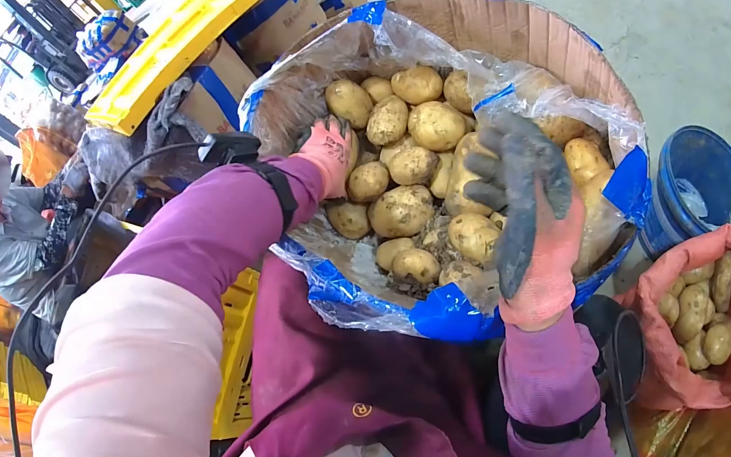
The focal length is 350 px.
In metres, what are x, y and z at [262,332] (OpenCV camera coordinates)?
(-0.146, 0.149, 0.462)

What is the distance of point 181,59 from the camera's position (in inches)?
20.89

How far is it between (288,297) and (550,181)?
13.89 inches

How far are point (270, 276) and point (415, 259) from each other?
0.207 m

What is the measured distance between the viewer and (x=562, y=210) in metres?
0.213

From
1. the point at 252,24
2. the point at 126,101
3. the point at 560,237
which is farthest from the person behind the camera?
the point at 252,24

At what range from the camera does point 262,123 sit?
1.415 ft

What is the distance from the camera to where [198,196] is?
26.7cm

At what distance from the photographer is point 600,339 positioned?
0.264m

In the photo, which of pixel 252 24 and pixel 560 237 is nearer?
pixel 560 237

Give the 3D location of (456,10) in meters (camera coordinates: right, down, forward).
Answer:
(0.123, -0.287, 0.381)

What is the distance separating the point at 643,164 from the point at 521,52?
280 mm

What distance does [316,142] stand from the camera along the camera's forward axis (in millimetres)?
469

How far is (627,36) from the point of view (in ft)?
2.877

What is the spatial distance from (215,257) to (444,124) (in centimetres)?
36.6

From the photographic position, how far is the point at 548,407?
21.5cm

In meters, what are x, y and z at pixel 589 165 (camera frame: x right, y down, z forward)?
(0.251, -0.069, 0.322)

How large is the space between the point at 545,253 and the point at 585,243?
0.076 m

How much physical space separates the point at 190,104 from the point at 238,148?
12.96 inches

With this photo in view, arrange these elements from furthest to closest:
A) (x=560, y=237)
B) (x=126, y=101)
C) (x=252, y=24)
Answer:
(x=252, y=24) > (x=126, y=101) > (x=560, y=237)

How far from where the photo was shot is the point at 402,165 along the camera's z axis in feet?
1.638
